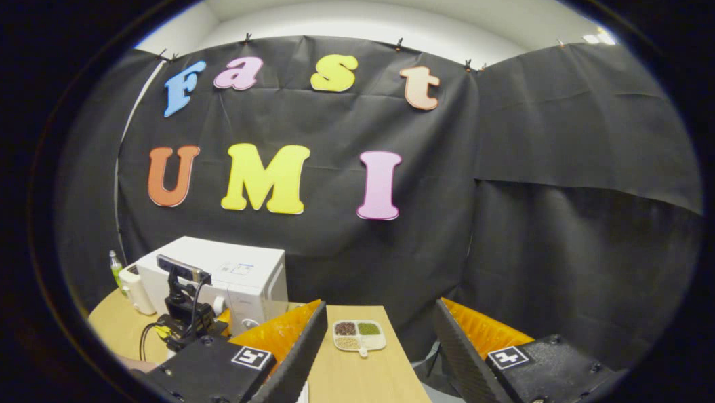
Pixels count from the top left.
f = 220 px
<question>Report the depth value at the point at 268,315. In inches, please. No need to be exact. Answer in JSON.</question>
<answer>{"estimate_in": 17}</answer>
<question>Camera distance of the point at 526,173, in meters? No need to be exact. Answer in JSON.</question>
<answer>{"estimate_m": 0.63}</answer>
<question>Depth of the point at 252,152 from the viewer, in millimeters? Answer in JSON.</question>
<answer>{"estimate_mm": 819}</answer>
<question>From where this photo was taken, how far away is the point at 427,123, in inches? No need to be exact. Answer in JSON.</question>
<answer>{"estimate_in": 35}</answer>
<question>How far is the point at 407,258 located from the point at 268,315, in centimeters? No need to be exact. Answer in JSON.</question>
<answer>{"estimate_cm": 66}</answer>
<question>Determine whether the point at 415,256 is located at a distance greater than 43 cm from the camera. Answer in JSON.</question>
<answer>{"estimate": true}</answer>
